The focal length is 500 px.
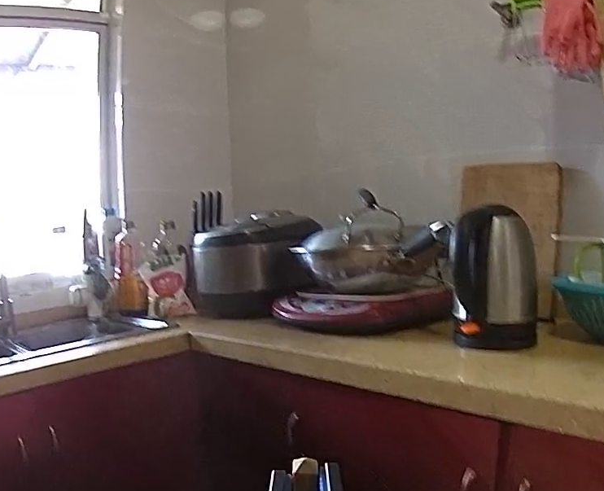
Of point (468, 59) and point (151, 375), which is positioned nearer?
point (151, 375)

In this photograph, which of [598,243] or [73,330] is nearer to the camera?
[598,243]

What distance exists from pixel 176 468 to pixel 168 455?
0.126 ft

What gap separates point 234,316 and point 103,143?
2.972 feet

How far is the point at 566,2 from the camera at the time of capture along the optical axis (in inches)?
34.65

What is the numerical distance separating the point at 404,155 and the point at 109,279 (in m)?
0.903

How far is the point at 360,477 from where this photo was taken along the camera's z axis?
72.4cm

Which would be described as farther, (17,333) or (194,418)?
(17,333)

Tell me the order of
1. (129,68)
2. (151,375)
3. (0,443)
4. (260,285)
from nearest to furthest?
(0,443) → (151,375) → (260,285) → (129,68)

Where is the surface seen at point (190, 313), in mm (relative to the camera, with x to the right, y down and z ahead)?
(-297, 174, 1297)

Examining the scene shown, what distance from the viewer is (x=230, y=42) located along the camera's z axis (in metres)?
1.876

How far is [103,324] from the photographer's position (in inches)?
51.32

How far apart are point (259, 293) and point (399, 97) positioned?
0.672 metres

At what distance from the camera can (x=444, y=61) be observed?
48.44 inches

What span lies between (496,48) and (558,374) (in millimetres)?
859

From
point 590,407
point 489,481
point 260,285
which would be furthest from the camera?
point 260,285

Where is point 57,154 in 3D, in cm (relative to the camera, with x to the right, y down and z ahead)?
(-81.6, -34.7, 154.1)

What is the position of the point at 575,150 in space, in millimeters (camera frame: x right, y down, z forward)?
(605, -245, 994)

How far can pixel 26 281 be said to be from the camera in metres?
1.395

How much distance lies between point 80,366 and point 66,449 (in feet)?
0.552

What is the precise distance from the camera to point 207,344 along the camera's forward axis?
1.009 metres

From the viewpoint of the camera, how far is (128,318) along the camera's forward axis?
1.306 m

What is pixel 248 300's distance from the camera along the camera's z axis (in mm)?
1157
